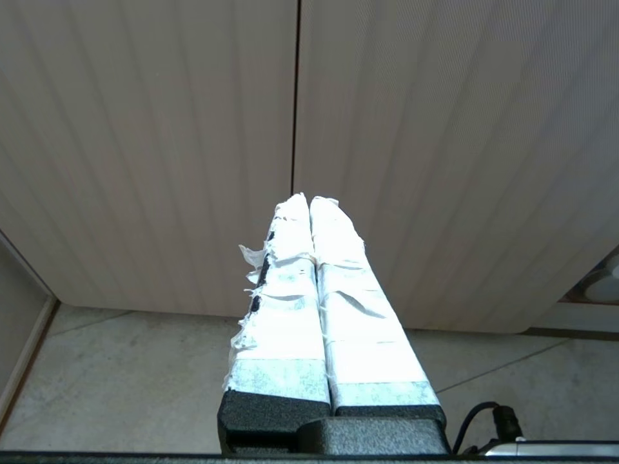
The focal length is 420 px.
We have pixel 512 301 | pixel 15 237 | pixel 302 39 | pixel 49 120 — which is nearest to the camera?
pixel 302 39

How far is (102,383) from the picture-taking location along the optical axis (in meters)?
0.715

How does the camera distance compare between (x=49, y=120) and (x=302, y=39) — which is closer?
(x=302, y=39)

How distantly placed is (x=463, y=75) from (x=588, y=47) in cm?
9.4

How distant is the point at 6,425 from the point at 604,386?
1037 mm

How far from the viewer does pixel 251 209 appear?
1.724ft

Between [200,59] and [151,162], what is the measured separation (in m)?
0.147

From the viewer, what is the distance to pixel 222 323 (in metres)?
0.801

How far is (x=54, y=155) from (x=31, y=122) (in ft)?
0.150

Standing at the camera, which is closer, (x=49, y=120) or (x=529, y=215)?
(x=49, y=120)

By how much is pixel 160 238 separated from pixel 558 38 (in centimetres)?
49.4

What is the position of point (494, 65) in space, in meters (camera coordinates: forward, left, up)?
(0.371, -0.156, 0.142)

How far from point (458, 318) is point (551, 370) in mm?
219

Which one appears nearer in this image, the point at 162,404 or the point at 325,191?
the point at 325,191

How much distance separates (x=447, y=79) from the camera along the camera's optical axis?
0.382 m

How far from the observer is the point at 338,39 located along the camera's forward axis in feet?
1.156

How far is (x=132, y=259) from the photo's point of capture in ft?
2.036

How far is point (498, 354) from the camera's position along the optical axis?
0.801 m

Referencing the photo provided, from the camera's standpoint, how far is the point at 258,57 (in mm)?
364

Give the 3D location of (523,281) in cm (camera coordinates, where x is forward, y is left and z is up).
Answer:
(63.8, -31.1, -7.3)

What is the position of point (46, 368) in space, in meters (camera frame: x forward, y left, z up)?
(0.723, 0.482, -0.250)

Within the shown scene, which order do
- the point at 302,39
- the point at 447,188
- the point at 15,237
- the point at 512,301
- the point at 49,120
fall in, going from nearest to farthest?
the point at 302,39 → the point at 49,120 → the point at 447,188 → the point at 15,237 → the point at 512,301

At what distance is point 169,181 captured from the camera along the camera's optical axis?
1.598ft
